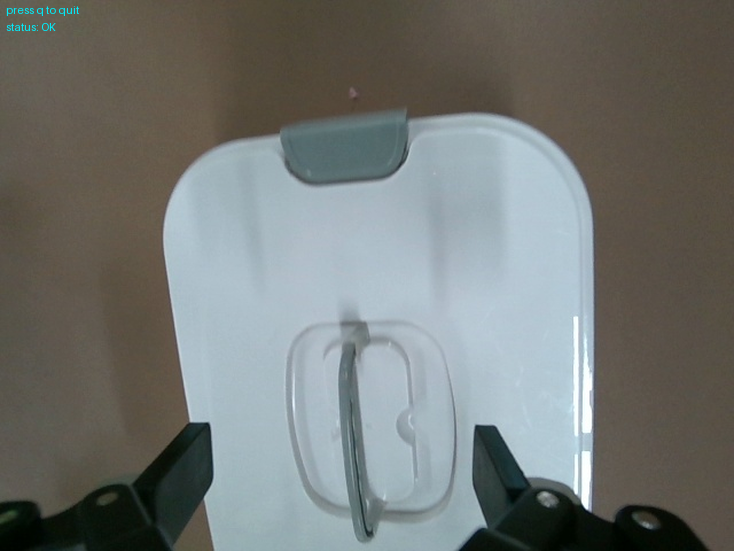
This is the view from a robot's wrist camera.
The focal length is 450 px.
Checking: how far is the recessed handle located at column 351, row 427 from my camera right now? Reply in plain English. The recessed handle located at column 351, row 427 is at a depth of 25.1 cm.
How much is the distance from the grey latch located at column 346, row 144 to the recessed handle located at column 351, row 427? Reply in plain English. Going straight from the grey latch located at column 346, row 144 to the recessed handle located at column 351, row 427 covers 15.3 cm.
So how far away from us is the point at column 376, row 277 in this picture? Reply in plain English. Looking through the camera, the point at column 376, row 277 is about 23.4 cm away.
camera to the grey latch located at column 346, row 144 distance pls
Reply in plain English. The distance from the camera to the grey latch located at column 346, row 144 is 21.8 cm.
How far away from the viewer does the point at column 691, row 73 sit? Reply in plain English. The distance between the lens and the point at column 691, row 73 is 31.9 cm.
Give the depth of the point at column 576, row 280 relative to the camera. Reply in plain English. By my estimate, the point at column 576, row 280 is 21.3 cm from the camera.
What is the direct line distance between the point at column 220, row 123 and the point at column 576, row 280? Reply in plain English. The straight-line distance between the point at column 220, row 123 and the point at column 576, row 280 is 32.7 cm.
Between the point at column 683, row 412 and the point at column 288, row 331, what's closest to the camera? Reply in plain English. In the comparison between the point at column 683, row 412 and the point at column 288, row 331, the closer to the camera is the point at column 288, row 331.
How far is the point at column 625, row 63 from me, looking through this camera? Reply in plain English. The estimated depth of the point at column 625, row 63 from the camera is 32.6 cm.
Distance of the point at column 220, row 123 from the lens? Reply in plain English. From where the picture was taken, the point at column 220, row 123 is about 39.5 cm away.
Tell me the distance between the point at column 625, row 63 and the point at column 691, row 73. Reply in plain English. The point at column 691, row 73 lies at a distance from the point at column 625, row 63 of about 4.6 cm.
